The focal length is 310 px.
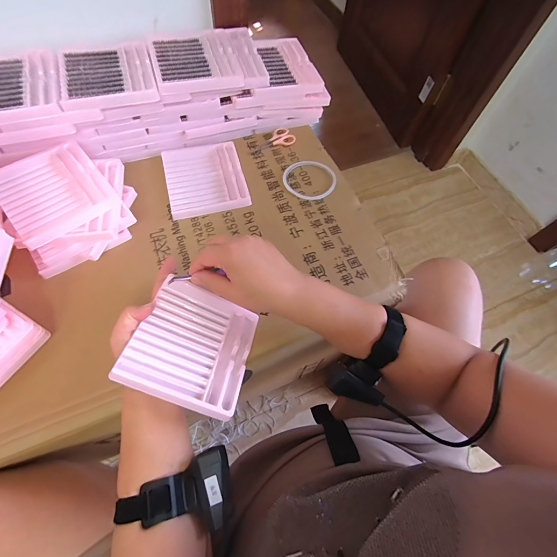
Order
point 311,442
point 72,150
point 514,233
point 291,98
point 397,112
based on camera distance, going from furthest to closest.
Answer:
1. point 397,112
2. point 514,233
3. point 291,98
4. point 72,150
5. point 311,442

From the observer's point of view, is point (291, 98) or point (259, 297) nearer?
point (259, 297)

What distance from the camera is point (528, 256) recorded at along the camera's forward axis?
121.5cm

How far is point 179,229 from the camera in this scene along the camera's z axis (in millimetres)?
495

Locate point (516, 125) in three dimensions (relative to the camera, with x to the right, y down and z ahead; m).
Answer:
(0.848, -0.546, 1.100)

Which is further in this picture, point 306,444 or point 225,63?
point 225,63

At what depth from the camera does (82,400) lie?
401 mm

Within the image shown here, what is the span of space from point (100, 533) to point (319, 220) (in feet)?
1.634

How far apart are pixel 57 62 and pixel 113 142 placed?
128 mm

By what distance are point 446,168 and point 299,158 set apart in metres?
1.070

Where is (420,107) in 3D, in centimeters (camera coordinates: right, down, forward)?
(55.8, -67.4, 121.7)

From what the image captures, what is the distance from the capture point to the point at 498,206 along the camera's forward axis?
1.247 metres

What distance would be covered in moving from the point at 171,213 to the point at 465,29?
1.132m

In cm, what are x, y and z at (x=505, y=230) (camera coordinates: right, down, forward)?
(91.3, -19.2, 124.6)

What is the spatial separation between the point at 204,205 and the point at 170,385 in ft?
0.980

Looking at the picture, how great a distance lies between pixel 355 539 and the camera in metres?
0.262

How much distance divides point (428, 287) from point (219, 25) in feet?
1.939

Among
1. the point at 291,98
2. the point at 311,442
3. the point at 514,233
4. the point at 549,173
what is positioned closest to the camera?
the point at 311,442

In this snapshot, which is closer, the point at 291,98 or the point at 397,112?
the point at 291,98

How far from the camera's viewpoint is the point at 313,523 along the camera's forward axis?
28.6 cm

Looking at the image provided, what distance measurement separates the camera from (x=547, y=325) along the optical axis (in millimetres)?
1045

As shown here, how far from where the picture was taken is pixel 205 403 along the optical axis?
12.74 inches

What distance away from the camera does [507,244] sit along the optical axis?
48.90 inches
